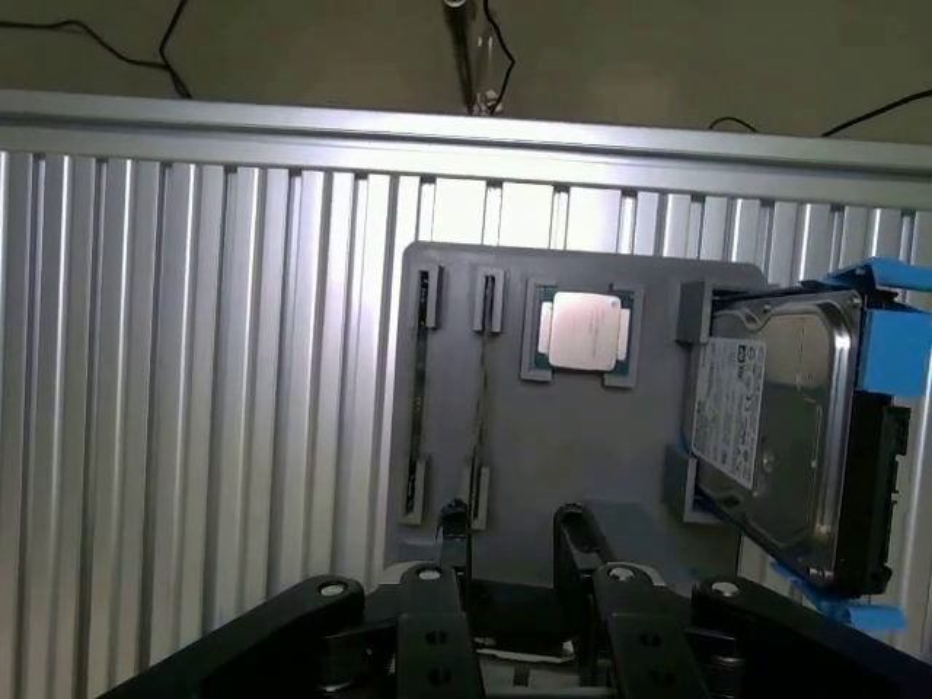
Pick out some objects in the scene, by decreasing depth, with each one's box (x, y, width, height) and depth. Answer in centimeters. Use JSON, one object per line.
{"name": "gray plastic tray", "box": [386, 243, 380, 342], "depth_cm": 33.2}
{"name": "silver hard drive", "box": [695, 290, 167, 290], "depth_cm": 22.1}

